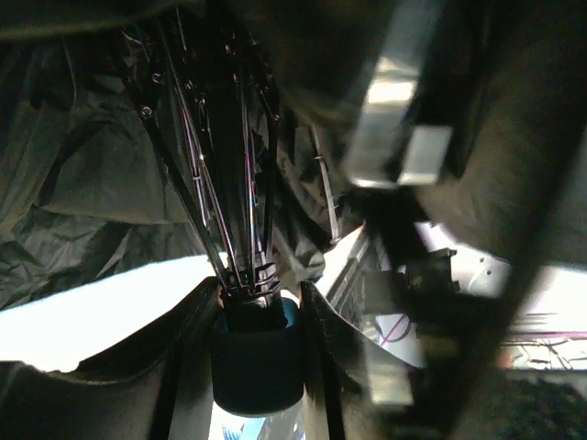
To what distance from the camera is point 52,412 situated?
3.0cm

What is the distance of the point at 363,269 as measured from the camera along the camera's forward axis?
0.61 metres

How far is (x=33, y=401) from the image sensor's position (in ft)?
0.10

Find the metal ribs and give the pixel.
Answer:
(199,174)

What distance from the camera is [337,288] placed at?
0.53m

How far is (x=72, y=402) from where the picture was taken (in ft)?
0.10

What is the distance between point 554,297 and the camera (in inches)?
30.49

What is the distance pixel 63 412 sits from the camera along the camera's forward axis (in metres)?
0.03

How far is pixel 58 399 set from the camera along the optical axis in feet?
0.10
